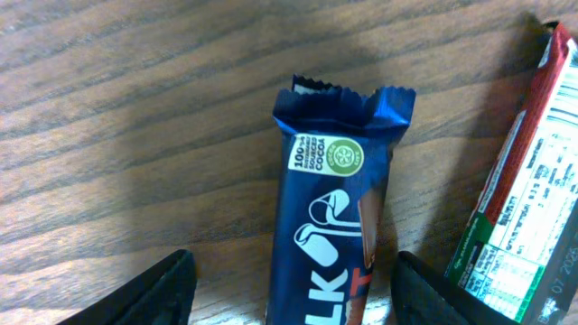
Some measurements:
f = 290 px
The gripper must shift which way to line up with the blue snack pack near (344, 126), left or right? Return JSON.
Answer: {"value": "right"}
